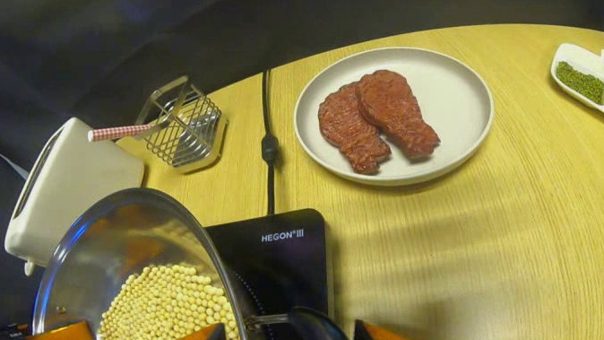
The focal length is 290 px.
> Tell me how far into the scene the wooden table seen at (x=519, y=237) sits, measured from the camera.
6.9 inches.
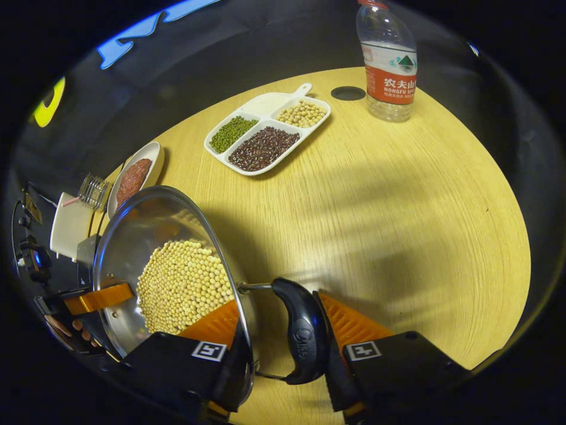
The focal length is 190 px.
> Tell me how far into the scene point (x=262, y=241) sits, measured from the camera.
7.0 inches.
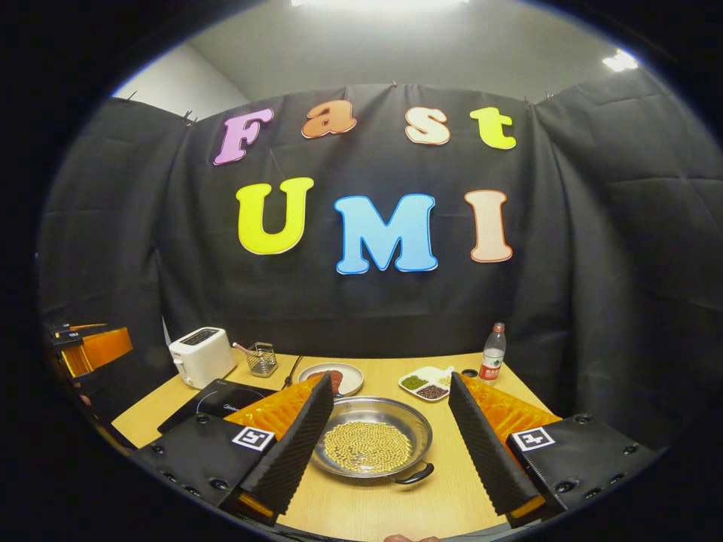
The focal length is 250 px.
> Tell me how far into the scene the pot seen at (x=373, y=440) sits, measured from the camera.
15.7 inches.
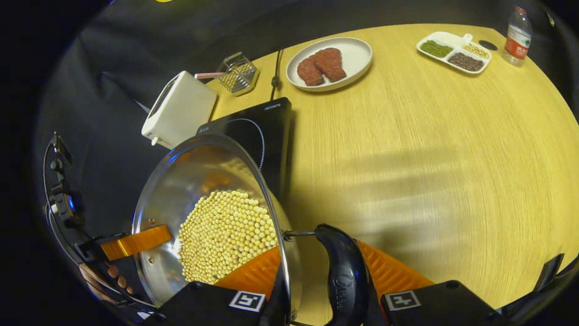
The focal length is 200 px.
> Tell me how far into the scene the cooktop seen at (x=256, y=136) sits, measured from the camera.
12.8 inches.
